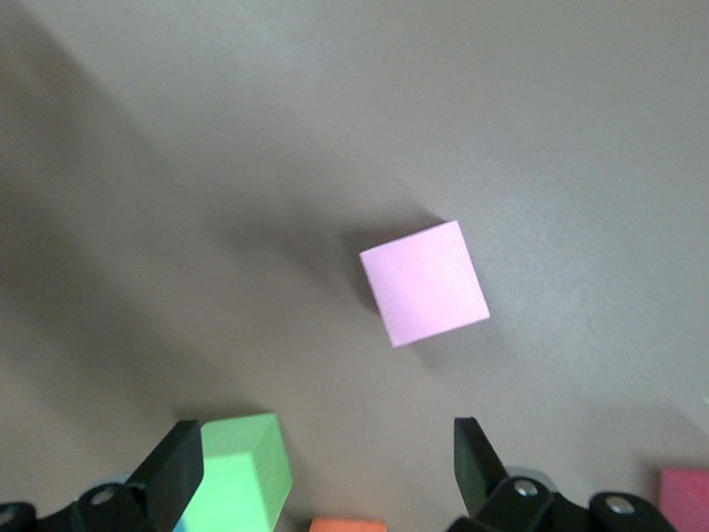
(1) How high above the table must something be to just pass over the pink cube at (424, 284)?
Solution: 7cm.
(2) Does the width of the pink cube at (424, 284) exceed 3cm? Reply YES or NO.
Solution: YES.
